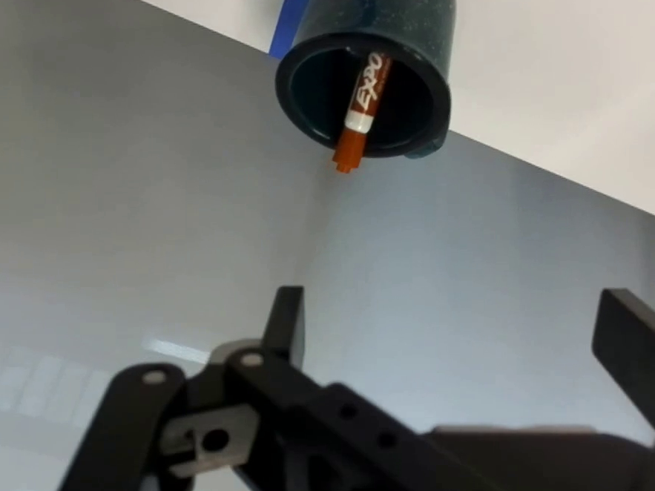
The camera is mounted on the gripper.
The EXPO label @ x=364, y=97 is at a depth of 13.4 inches.
Comparing the point at x=570, y=136 and the point at x=66, y=218, the smaller distance from the camera belongs to the point at x=570, y=136.
Of the point at x=348, y=139 and the point at x=442, y=328, the one in front from the camera's view is the point at x=348, y=139.
